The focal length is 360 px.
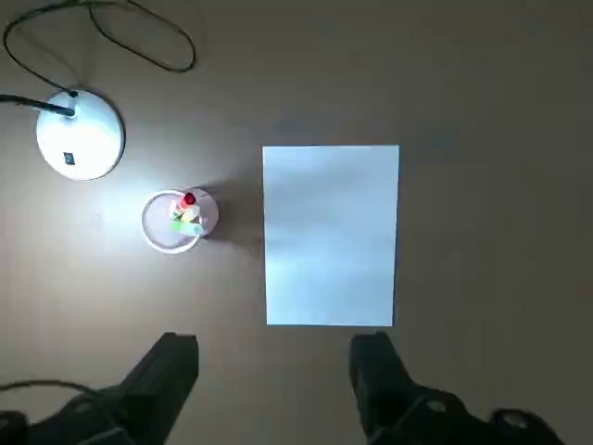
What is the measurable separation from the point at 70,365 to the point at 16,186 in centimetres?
32.6

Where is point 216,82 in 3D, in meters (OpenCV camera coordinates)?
(-0.128, -0.223, 0.551)

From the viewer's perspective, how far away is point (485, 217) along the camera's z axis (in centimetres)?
56.9

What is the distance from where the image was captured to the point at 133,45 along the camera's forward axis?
547 millimetres

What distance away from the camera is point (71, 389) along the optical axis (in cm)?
64.8

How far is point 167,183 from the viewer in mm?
580

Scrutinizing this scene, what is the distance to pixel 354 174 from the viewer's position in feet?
1.854

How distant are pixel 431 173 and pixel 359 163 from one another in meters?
0.113

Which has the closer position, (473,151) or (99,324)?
(473,151)

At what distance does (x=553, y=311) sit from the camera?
0.590 m

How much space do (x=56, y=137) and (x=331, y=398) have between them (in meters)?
0.623

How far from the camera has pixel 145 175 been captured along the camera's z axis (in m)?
0.579

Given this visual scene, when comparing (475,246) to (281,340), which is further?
(281,340)

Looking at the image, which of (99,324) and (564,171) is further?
(99,324)

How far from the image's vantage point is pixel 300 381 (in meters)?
0.627

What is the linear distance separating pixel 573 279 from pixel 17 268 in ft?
3.069

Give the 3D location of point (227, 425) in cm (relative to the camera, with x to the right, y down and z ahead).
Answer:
(-13.1, 36.3, 64.7)

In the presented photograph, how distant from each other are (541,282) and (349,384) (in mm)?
361

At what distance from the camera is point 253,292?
60.4cm

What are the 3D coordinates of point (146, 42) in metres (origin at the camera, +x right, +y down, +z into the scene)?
(-0.234, -0.283, 0.546)

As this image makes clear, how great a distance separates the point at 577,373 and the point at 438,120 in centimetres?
49.0
